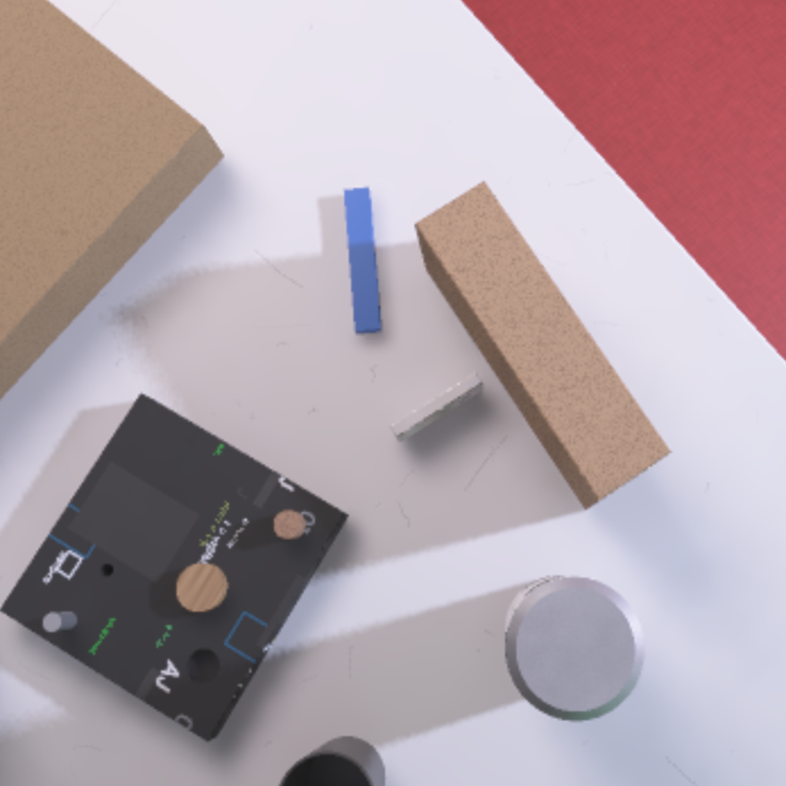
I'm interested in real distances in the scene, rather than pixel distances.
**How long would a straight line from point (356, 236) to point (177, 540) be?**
Approximately 18 cm.

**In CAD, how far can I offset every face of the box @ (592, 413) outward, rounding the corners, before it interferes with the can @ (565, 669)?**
Approximately 3 cm.

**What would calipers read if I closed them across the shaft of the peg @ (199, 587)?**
Approximately 2 cm.

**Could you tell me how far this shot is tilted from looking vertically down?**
Approximately 11 degrees.

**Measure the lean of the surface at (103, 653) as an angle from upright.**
Approximately 90 degrees.

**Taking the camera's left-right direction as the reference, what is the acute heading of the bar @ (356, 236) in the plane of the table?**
Approximately 85 degrees.

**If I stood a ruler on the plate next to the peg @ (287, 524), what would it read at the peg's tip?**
Approximately 1 cm.

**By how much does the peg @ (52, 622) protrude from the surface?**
Approximately 2 cm.

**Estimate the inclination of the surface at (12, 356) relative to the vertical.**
Approximately 0 degrees.

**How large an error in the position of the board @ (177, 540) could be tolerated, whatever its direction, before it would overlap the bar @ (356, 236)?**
Approximately 8 cm.

